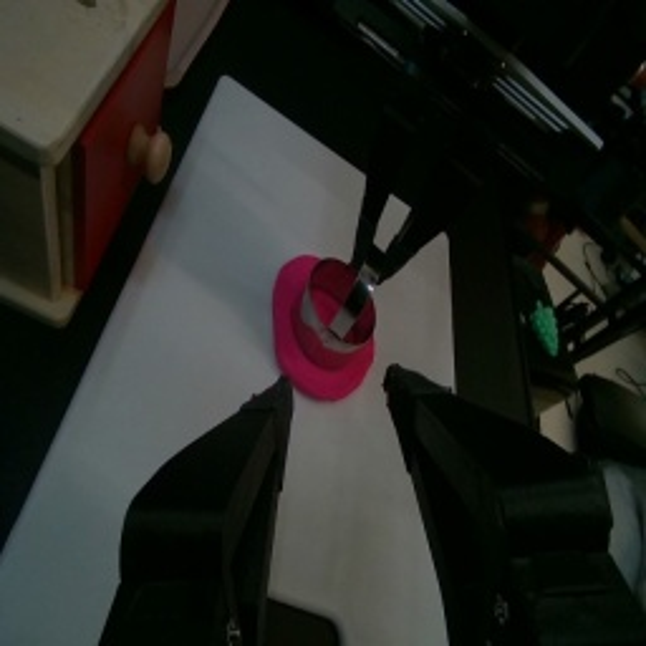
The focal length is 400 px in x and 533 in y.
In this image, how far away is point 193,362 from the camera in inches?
9.92

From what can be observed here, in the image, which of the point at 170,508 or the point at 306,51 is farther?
the point at 306,51

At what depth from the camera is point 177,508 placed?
2.85 inches

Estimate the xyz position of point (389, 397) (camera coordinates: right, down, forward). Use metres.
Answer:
(0.023, 0.019, 0.145)

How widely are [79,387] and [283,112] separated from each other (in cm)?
28.1

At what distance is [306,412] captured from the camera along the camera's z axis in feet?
0.923

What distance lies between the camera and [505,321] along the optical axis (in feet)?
1.565

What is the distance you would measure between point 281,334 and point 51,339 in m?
0.138

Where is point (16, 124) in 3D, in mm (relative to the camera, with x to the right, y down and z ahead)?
(-115, -57, 145)

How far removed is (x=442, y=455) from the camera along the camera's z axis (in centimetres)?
9.8

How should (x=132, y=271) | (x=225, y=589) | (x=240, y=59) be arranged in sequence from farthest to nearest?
(x=240, y=59) → (x=132, y=271) → (x=225, y=589)

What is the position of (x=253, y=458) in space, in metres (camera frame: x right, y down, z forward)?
(-0.017, 0.022, 0.091)

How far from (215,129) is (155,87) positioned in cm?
10.4

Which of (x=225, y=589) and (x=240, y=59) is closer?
(x=225, y=589)

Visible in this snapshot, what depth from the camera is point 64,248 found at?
202 millimetres

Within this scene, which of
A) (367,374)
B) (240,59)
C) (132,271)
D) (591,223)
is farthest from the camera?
(591,223)

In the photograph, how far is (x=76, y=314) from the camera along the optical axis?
0.231 meters

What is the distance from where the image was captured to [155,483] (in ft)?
0.262

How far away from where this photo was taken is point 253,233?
31.8cm

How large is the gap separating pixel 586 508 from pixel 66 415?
23.1 centimetres

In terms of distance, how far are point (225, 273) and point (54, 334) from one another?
0.111 meters

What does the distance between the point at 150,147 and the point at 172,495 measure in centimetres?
19.6

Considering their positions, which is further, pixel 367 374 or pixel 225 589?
pixel 367 374
